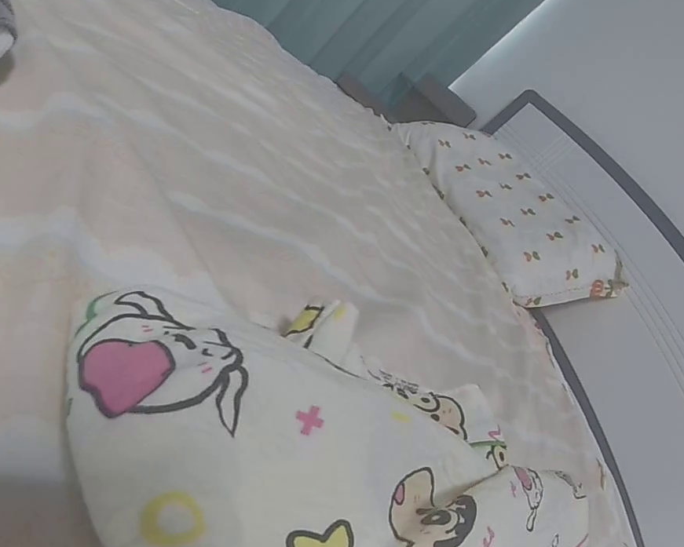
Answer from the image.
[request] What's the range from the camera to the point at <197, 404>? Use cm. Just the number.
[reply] 7.4
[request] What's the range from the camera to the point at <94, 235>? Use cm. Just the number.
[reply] 13.3
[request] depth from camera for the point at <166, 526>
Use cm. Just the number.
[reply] 5.8
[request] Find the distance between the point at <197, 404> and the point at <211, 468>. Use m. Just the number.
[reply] 0.013
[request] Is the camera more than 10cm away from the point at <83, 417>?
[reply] No
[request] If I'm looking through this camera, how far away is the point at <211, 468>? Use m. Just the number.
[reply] 0.070
